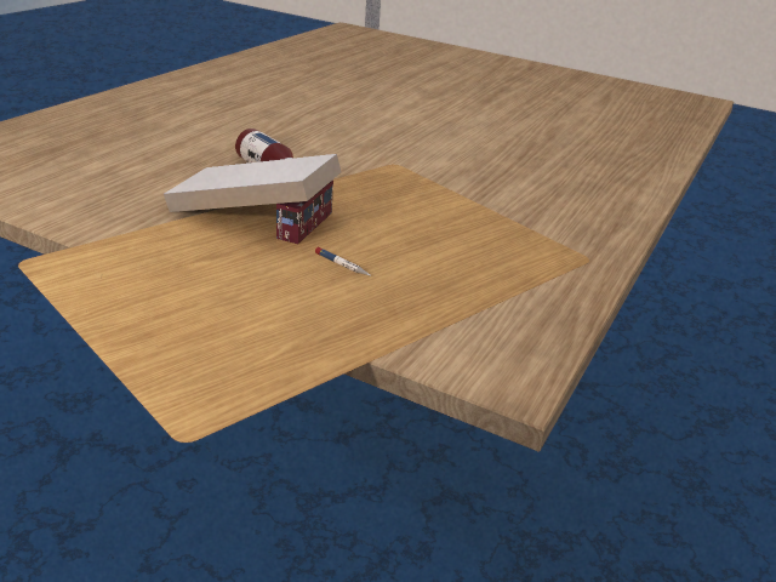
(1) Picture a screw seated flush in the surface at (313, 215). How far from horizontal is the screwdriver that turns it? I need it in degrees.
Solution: 0
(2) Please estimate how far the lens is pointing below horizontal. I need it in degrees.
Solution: 31
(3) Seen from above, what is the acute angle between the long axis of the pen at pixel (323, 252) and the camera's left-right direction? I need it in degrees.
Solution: 39
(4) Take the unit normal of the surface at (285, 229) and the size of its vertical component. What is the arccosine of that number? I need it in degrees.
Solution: 90
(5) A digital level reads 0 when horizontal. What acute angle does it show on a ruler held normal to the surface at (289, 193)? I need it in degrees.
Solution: 0
